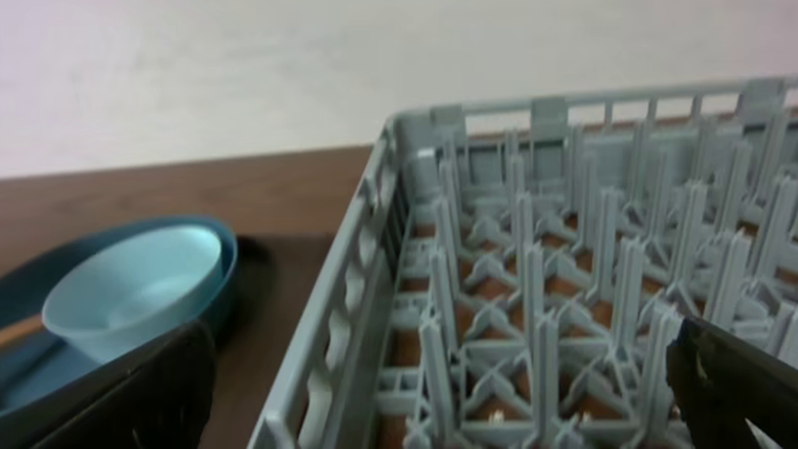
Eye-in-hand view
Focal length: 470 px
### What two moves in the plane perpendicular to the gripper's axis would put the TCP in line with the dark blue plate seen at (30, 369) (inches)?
left 11.6 in, down 7.4 in

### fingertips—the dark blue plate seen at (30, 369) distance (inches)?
15.4 in

